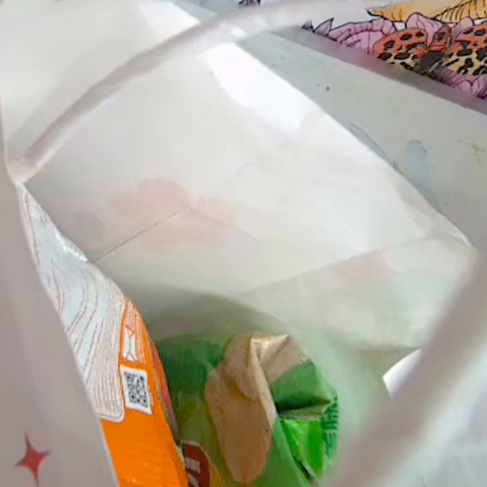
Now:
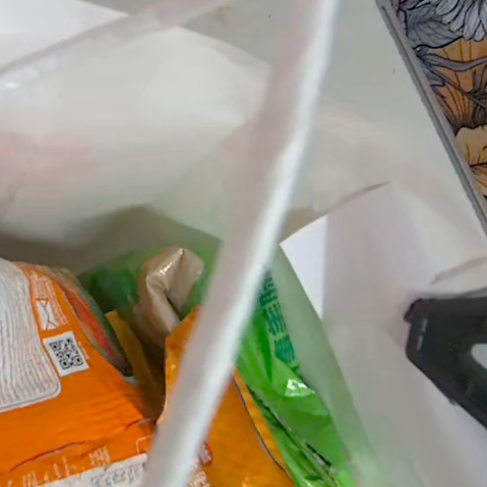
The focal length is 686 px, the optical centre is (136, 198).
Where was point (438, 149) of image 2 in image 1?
out of view
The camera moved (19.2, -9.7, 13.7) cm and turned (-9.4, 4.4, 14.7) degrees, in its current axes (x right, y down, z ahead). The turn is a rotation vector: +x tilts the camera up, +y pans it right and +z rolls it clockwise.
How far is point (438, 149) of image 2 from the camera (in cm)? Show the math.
Same point in image 1: out of view, so can't triangulate
Estimated depth: about 63.9 cm
